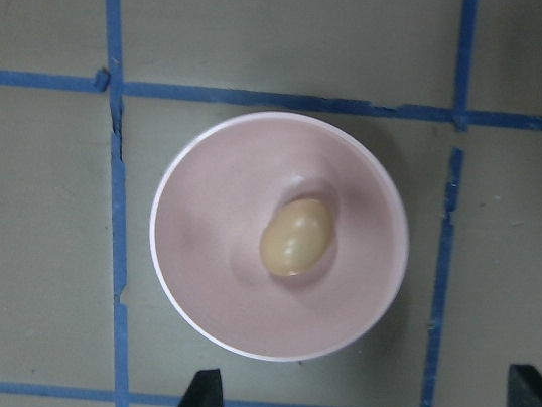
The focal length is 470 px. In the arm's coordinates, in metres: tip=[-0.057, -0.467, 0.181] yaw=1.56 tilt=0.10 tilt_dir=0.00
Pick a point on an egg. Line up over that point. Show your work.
Egg: at (296, 239)
Spot straight below the gripper: (342, 244)
Error right in the image ≈ -0.030 m
Error up in the image ≈ 0.012 m
Image right, in the arm's axes = (cos(yaw), sin(yaw)) = (cos(1.56), sin(1.56)) = (0.011, 1.000)
Image up, in the arm's axes = (-sin(yaw), cos(yaw)) = (-1.000, 0.011)
Move = error right · image right + error up · image up = -0.030 · (0.011, 1.000) + 0.012 · (-1.000, 0.011) = (-0.012, -0.030) m
Target = tip + move = (-0.057, -0.467) + (-0.012, -0.030) = (-0.069, -0.497) m
Length of the move = √((-0.012)² + (-0.030)²) = 0.032 m
Lined up before moving (within 0.02 m)? 0.032 ≥ 0.02, so no
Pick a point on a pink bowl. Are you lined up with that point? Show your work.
Pink bowl: at (258, 161)
Spot straight below the gripper: (342, 244)
Error right in the image ≈ -0.057 m
Error up in the image ≈ 0.059 m
Image right, in the arm's axes = (cos(yaw), sin(yaw)) = (cos(1.56), sin(1.56)) = (0.011, 1.000)
Image up, in the arm's axes = (-sin(yaw), cos(yaw)) = (-1.000, 0.011)
Move = error right · image right + error up · image up = -0.057 · (0.011, 1.000) + 0.059 · (-1.000, 0.011) = (-0.060, -0.056) m
Target = tip + move = (-0.057, -0.467) + (-0.060, -0.056) = (-0.117, -0.523) m
Length of the move = √((-0.060)² + (-0.056)²) = 0.082 m
Lined up (within 0.02 m)? 0.082 ≥ 0.02, so no
